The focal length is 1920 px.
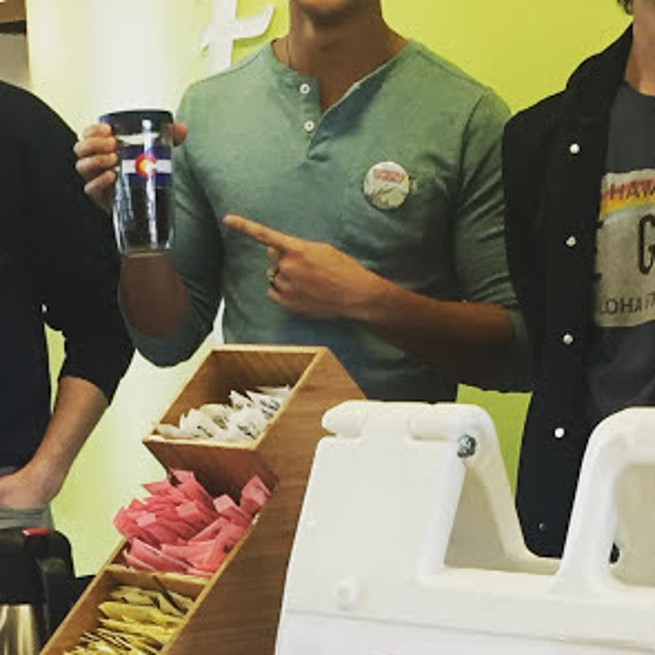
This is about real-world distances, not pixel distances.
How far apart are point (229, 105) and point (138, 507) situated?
936 mm

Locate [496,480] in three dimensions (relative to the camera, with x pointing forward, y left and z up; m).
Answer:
(1.27, -0.11, -0.10)

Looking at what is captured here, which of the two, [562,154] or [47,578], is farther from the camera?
[562,154]

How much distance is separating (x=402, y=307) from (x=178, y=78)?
6.13 ft

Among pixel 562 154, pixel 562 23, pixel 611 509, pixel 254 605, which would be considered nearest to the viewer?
pixel 611 509

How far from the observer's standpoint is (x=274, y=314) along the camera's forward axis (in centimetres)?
229

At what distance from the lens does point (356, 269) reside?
2.12m

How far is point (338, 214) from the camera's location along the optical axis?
2.29 m

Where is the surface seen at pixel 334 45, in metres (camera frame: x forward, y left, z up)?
(2.34, -0.01, 0.34)

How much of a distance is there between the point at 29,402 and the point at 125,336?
0.48ft

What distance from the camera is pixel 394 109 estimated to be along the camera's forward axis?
7.59 feet

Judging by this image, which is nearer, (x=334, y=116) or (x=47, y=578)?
(x=47, y=578)

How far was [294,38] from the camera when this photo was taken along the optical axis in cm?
237

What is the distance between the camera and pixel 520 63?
3270 mm

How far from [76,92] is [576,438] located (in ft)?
7.56

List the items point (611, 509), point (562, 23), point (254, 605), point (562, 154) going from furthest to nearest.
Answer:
point (562, 23)
point (562, 154)
point (254, 605)
point (611, 509)

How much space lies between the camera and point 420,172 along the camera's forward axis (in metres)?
2.28

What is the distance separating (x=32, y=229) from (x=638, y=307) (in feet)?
2.58

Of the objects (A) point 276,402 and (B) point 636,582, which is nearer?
(B) point 636,582

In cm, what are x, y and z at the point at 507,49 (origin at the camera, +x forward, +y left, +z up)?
(329, -30, 47)

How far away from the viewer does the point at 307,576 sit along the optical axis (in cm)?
127

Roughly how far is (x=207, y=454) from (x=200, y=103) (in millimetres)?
991

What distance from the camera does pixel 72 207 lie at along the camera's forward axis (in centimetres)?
241
